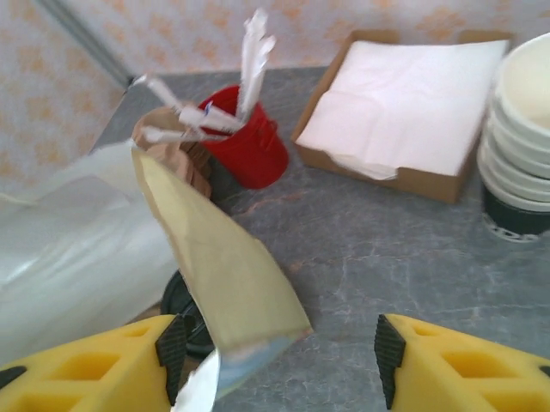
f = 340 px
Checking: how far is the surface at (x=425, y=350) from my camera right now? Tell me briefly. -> The surface at (x=425, y=350) has a depth from the camera of 6.9 centimetres.
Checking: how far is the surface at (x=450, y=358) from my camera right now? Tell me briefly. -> The surface at (x=450, y=358) has a depth from the camera of 7.0 centimetres.
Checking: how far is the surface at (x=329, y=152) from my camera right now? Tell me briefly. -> The surface at (x=329, y=152) has a depth from the camera of 41.7 centimetres.
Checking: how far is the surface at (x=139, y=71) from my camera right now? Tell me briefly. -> The surface at (x=139, y=71) has a depth from the camera of 81.5 centimetres.
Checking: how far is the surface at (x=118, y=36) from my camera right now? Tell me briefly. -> The surface at (x=118, y=36) has a depth from the camera of 72.5 centimetres.
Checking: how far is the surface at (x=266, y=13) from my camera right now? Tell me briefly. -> The surface at (x=266, y=13) has a depth from the camera of 54.5 centimetres.
